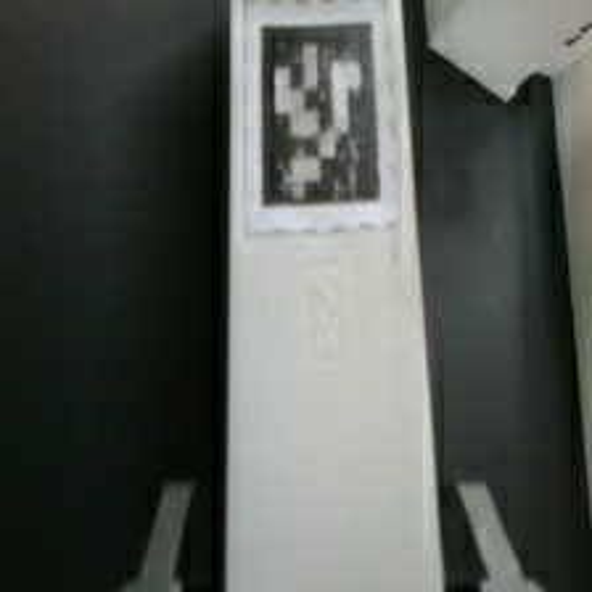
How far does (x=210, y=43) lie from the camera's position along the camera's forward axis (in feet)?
0.432

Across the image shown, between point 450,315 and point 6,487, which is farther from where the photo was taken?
point 450,315

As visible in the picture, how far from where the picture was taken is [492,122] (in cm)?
21.1

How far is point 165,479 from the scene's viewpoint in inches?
4.13

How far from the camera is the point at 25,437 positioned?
9.1cm

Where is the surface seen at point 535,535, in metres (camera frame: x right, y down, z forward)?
(0.099, 0.058, 0.177)

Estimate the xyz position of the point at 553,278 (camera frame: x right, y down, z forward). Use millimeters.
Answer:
(132, -4, 218)

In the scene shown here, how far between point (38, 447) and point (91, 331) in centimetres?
1.8

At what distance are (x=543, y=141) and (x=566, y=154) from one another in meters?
0.018

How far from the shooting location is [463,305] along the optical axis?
0.578ft

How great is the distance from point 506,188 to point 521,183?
0.61 inches

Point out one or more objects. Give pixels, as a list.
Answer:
- tag (315, 120)
- panel (313, 397)

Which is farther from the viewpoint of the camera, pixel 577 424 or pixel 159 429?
pixel 577 424

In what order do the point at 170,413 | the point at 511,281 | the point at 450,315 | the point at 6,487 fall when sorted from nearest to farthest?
the point at 6,487 → the point at 170,413 → the point at 450,315 → the point at 511,281

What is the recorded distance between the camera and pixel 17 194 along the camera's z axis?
0.097m

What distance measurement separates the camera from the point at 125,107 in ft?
0.375

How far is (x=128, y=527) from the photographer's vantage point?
0.099 m
